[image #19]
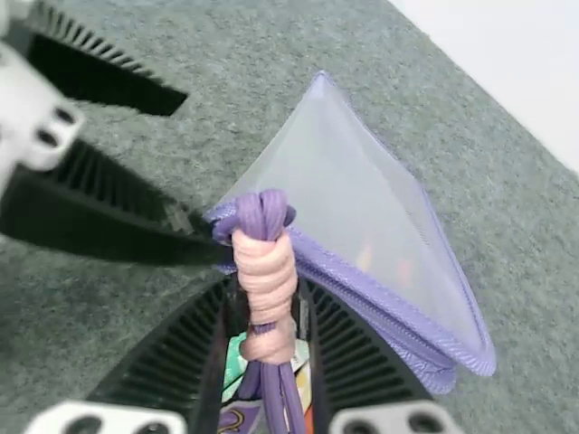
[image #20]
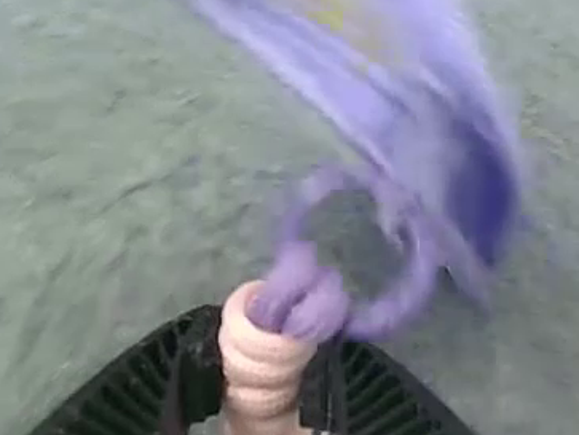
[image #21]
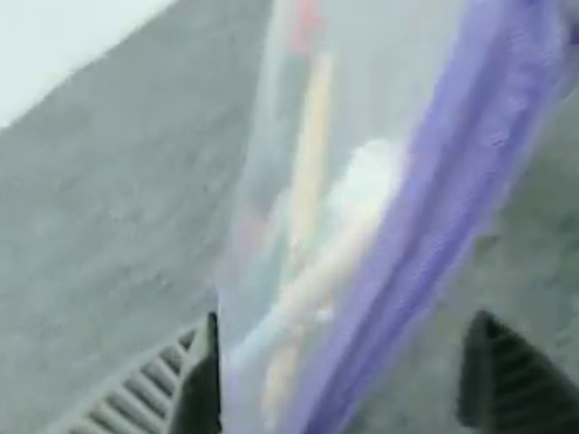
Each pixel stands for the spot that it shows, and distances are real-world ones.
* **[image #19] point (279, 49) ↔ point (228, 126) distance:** 11.1 centimeters
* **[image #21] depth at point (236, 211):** 40.7 centimeters
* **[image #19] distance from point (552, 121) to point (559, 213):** 10.3 centimeters
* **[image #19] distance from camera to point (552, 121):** 42.4 centimeters
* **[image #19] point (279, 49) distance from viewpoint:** 37.3 centimeters
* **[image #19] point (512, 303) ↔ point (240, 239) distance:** 27.3 centimeters
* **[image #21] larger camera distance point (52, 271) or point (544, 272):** point (52, 271)
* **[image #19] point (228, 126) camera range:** 31.0 centimeters
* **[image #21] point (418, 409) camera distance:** 29.8 centimeters
